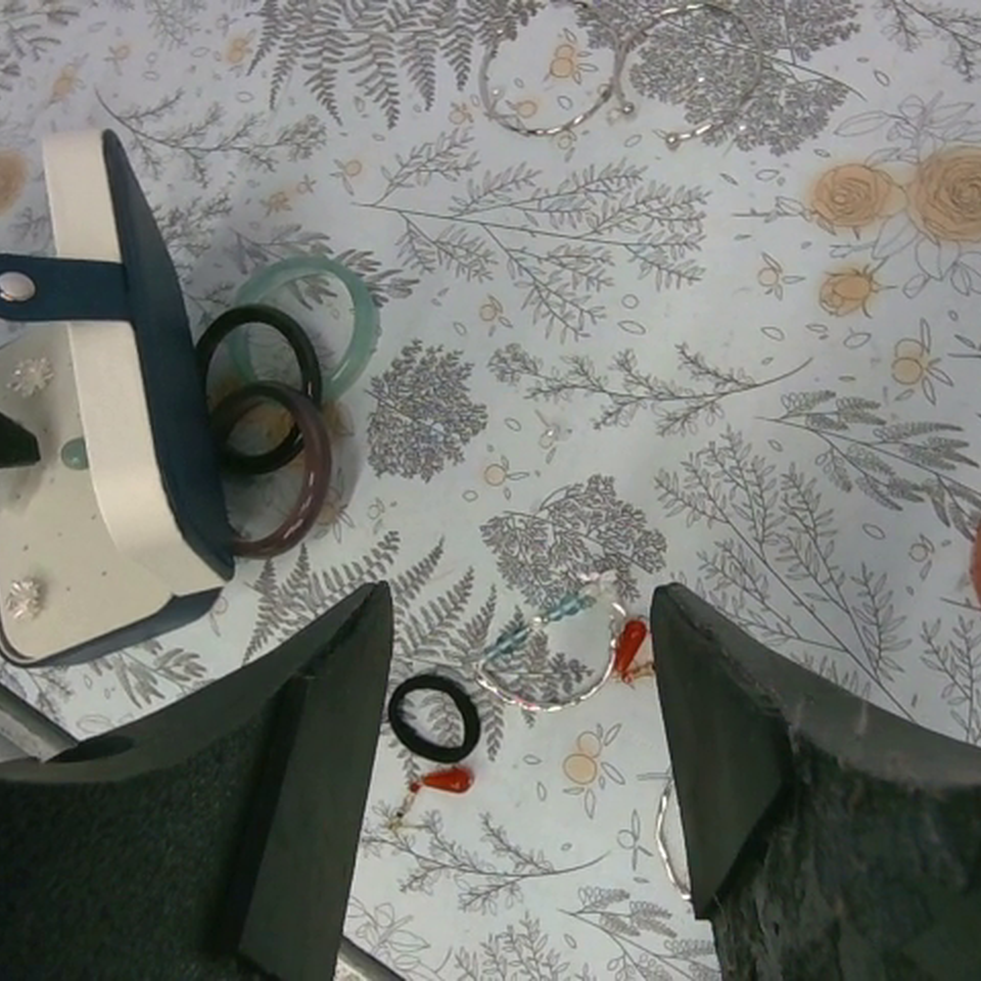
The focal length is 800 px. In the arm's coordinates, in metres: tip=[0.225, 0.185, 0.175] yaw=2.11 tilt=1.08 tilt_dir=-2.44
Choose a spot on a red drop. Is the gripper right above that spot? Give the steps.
Red drop: pixel (634, 632)
Going straight down, the gripper lands at: (659, 625)
Gap right in the image: about -0.009 m
Gap up in the image: about -0.003 m
Image right, in the arm's axes = (cos(yaw), sin(yaw)) = (cos(2.11), sin(2.11)) = (-0.513, 0.858)
Image up, in the arm's axes = (-sin(yaw), cos(yaw)) = (-0.858, -0.513)
Move = gap right * image right + gap up * image up = -0.009 * (-0.513, 0.858) + (-0.003) * (-0.858, -0.513) = (0.007, -0.006) m
Goal = tip + move = (0.225, 0.185) + (0.007, -0.006) = (0.232, 0.179) m
Length of the move = sqrt(0.007^2 + (-0.006)^2) = 0.009 m
Lined up (within 0.02 m)? 0.009 < 0.02, so yes
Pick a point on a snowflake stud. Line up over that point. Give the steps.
Snowflake stud: pixel (31, 377)
Going straight down, the gripper lands at: (659, 625)
Gap right in the image: about -0.285 m
Gap up in the image: about 0.118 m
Image right, in the arm's axes = (cos(yaw), sin(yaw)) = (cos(2.11), sin(2.11)) = (-0.513, 0.858)
Image up, in the arm's axes = (-sin(yaw), cos(yaw)) = (-0.858, -0.513)
Move = gap right * image right + gap up * image up = -0.285 * (-0.513, 0.858) + 0.118 * (-0.858, -0.513) = (0.045, -0.305) m
Goal = tip + move = (0.225, 0.185) + (0.045, -0.305) = (0.270, -0.120) m
Length of the move = sqrt(0.045^2 + (-0.305)^2) = 0.308 m
Lined up before the move (within 0.02 m)? 0.308 >= 0.02, so no
